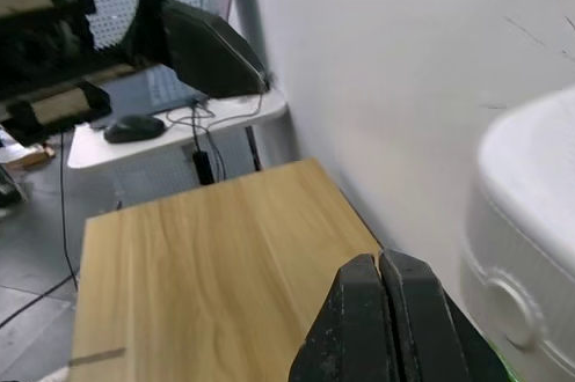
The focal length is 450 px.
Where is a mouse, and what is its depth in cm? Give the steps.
Pixel: (137, 124)
Endpoints: (103, 131), (165, 125)
Size in pixels = √((165 − 103)² + (131 − 125)²) = 62 px
Actual size ≈ 11.7 cm
Depth = focal length × actual size / size in pixels = 450 × 11.7 / 62 = 84.9 cm
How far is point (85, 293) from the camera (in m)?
0.461
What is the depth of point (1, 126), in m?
0.167
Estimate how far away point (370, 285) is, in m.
0.079
